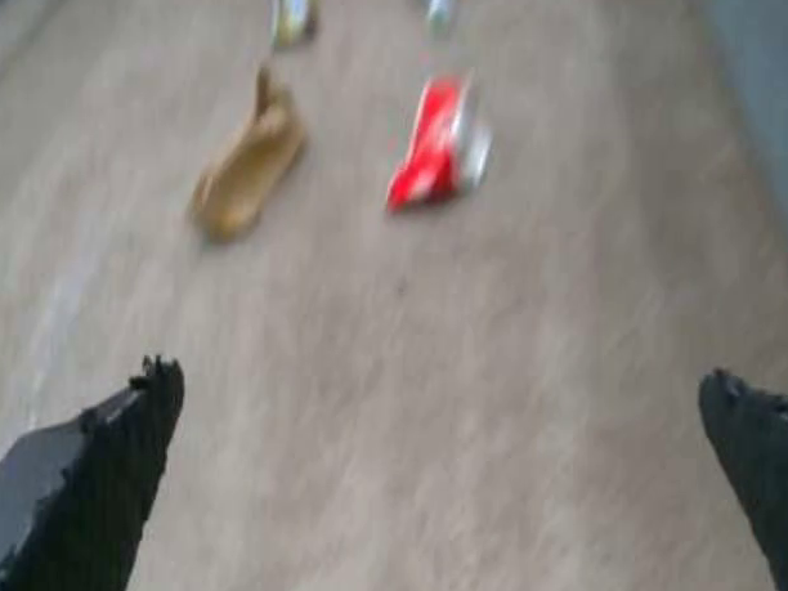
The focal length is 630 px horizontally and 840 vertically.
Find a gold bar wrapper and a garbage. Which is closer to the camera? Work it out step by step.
Gold bar wrapper: pixel (295, 4), depth: about 97.1 cm
Garbage: pixel (450, 146), depth: about 65.8 cm
Depths: 65.8 < 97.1
Closer to the camera: garbage
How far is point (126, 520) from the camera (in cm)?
9.8
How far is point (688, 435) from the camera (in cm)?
48.1
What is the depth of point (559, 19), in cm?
86.1
